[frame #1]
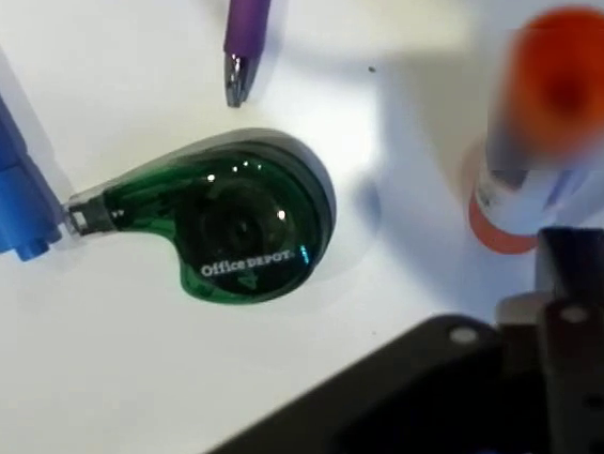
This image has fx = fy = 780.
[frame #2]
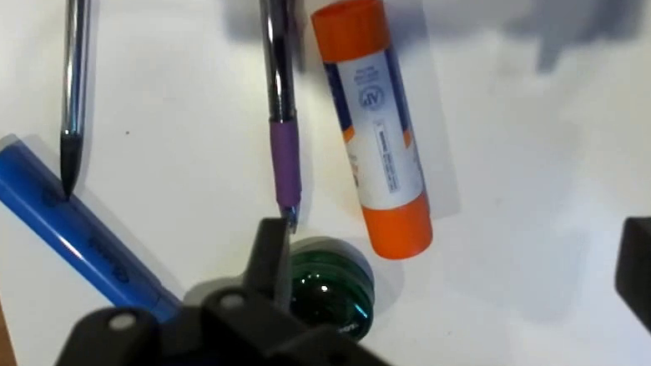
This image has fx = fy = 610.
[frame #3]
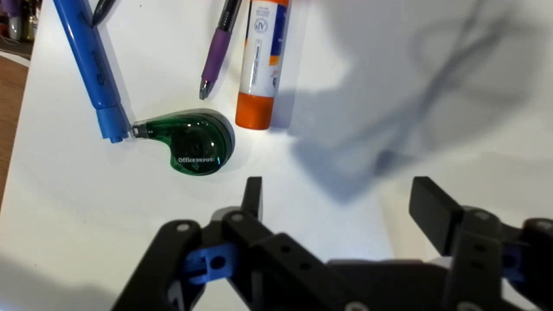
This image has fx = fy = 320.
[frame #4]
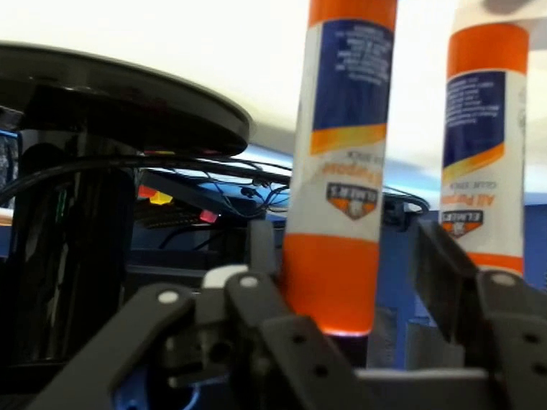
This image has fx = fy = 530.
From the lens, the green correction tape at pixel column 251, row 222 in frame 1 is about 24.8 cm away.
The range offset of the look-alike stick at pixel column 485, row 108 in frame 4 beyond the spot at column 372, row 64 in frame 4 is 3.4 cm.
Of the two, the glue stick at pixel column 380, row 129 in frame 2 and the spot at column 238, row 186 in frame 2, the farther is the spot at column 238, row 186 in frame 2.
